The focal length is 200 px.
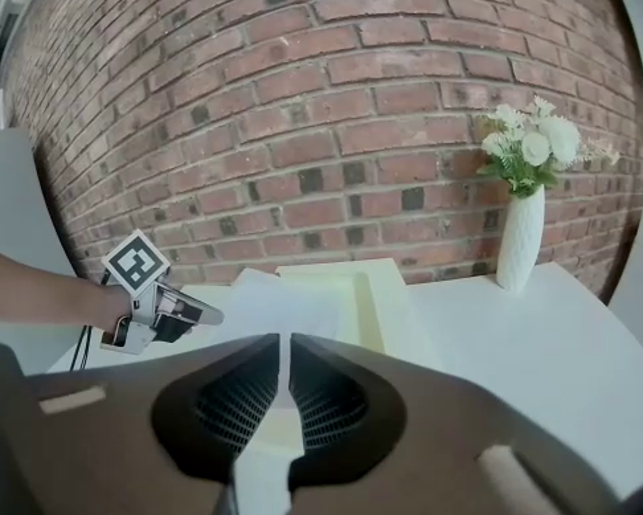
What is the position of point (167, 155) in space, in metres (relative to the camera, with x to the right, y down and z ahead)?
(-0.322, -0.216, 0.312)

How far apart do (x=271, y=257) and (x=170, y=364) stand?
373 millimetres

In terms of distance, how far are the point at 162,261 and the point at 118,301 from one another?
8.1 cm

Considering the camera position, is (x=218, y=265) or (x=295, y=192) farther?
(x=218, y=265)

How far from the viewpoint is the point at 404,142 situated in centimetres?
30.1

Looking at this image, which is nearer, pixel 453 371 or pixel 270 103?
pixel 453 371

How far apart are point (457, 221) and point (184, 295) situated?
0.50 meters

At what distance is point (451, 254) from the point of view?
39.8 centimetres

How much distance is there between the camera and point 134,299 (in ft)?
0.58

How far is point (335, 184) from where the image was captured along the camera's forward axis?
34.2 cm

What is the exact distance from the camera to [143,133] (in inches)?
11.12

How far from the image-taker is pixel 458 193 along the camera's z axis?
1.107ft

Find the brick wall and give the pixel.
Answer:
(326, 107)

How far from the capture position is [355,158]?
0.32 meters

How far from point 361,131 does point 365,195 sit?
0.11m

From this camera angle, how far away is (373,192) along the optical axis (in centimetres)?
34.6

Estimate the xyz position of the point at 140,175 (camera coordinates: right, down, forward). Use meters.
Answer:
(-0.424, -0.193, 0.331)

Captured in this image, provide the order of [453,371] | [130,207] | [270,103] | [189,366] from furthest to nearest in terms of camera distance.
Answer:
[130,207] > [270,103] > [453,371] > [189,366]
